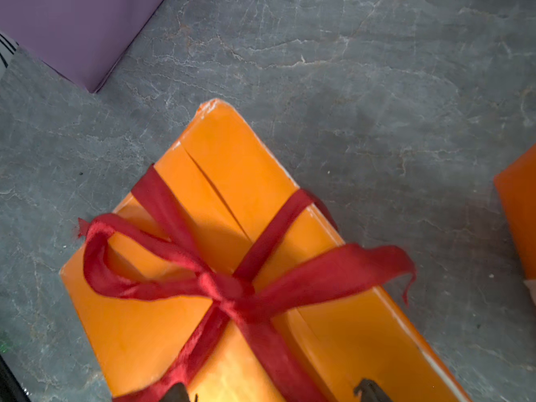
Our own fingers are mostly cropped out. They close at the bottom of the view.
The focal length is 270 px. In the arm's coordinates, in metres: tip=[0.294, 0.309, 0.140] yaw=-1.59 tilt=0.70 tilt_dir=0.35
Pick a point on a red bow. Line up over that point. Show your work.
Red bow: pixel (224, 287)
Going straight down, the gripper lands at: (286, 379)
Offset right in the picture ≈ -0.027 m
Offset up in the picture ≈ 0.034 m
Picture right, in the arm's axes = (cos(yaw), sin(yaw)) = (cos(-1.59), sin(-1.59)) = (-0.019, -1.000)
Picture up, in the arm's axes = (-sin(yaw), cos(yaw)) = (1.000, -0.019)
Move = offset right × picture right + offset up × picture up = -0.027 × (-0.019, -1.000) + 0.034 × (1.000, -0.019) = (0.035, 0.026) m
Goal = tip + move = (0.294, 0.309) + (0.035, 0.026) = (0.329, 0.335) m
Distance to move = √(0.035² + 0.026²) = 0.044 m
Already lined up (within 0.02 m)? 0.044 ≥ 0.02, so no
